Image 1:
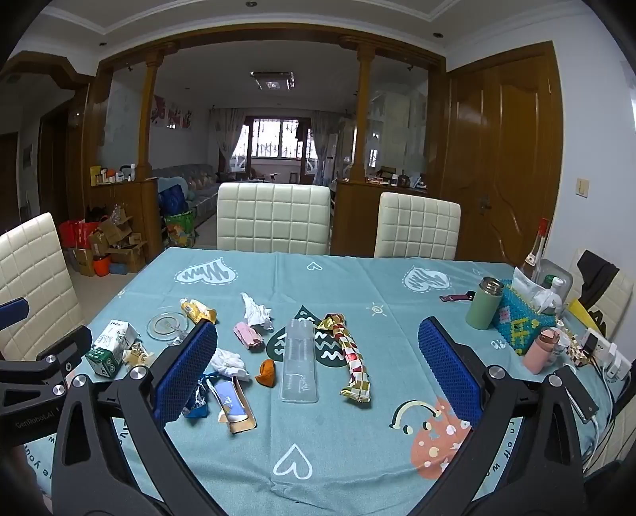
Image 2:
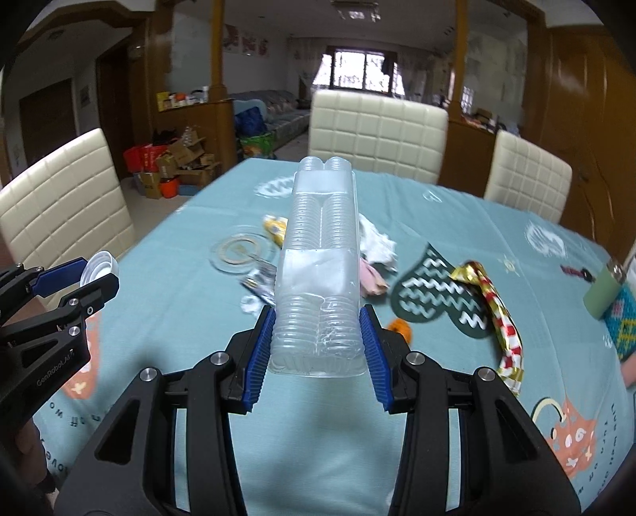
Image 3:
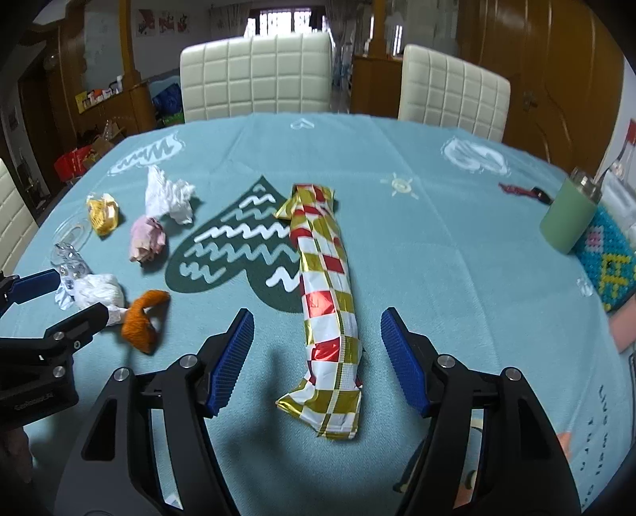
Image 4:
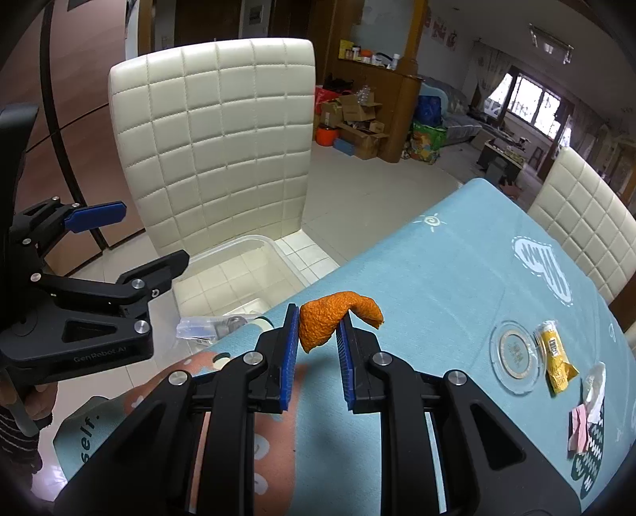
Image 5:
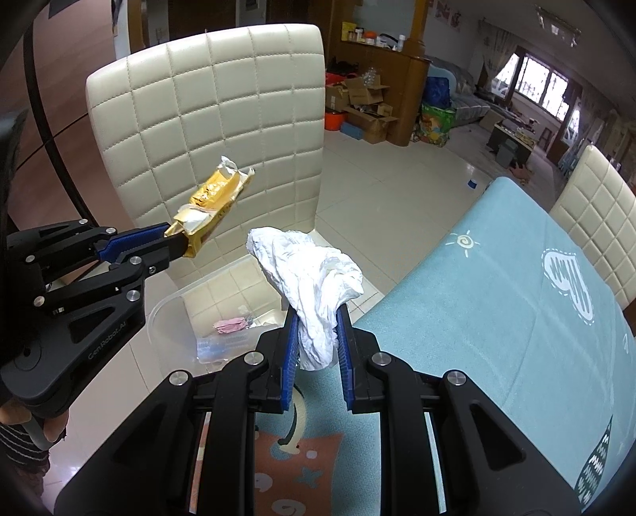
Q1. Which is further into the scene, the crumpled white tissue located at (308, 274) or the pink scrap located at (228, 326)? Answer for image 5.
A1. The pink scrap.

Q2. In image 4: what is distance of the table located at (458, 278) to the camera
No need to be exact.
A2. Estimated at 23 centimetres.

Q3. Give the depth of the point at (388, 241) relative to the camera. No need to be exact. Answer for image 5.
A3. About 126 centimetres.

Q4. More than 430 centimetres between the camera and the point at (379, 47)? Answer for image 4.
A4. no

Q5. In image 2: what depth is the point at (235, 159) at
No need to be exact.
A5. The point at (235, 159) sits about 220 centimetres away.

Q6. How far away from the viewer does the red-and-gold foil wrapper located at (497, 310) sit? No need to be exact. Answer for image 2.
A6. 20 centimetres from the camera.

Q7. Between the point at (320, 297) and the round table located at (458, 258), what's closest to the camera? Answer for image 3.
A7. Closer: the point at (320, 297)

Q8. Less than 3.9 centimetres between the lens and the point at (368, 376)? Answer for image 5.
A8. no

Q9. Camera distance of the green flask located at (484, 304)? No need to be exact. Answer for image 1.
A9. That's 43 centimetres.

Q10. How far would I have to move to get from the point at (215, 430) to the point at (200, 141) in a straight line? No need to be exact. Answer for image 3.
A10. My estimate is 41 centimetres.

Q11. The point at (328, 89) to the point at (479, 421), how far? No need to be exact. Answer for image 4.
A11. Around 239 centimetres.

